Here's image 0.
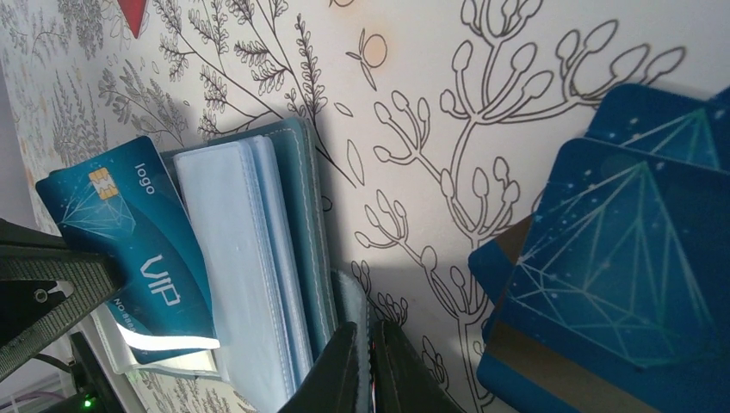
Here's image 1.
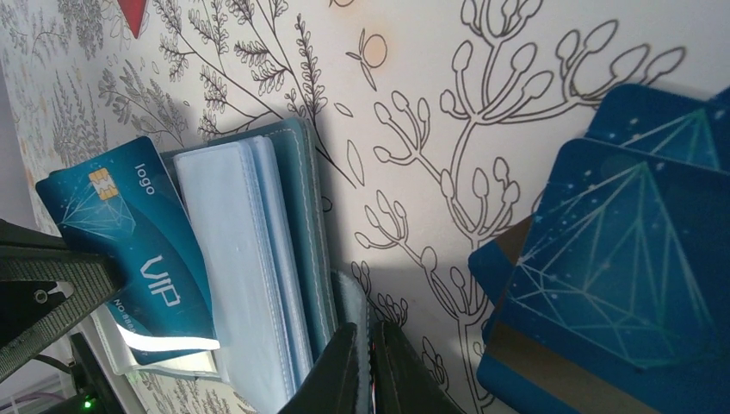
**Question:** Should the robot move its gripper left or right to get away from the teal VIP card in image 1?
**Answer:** right

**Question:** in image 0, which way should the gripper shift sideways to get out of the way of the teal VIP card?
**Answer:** right

